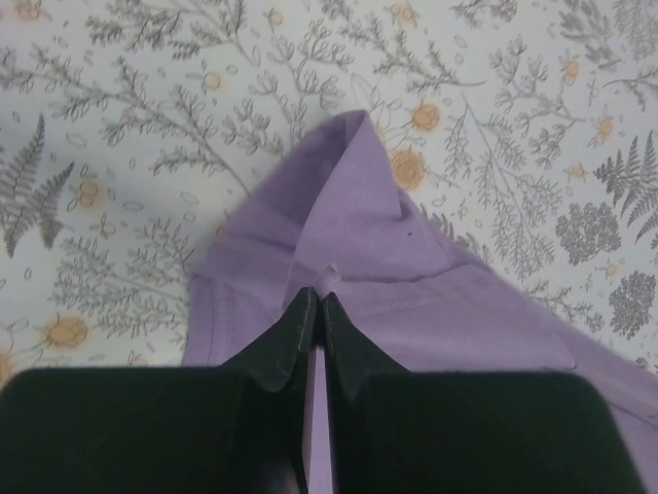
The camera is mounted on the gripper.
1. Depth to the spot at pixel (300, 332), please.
9.8 centimetres, roughly.
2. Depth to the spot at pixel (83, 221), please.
22.6 centimetres, roughly.
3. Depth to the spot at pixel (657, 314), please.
37.4 centimetres, roughly.
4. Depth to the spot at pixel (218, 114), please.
23.9 centimetres, roughly.
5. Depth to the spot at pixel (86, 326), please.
23.4 centimetres, roughly.
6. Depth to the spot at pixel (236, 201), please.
24.9 centimetres, roughly.
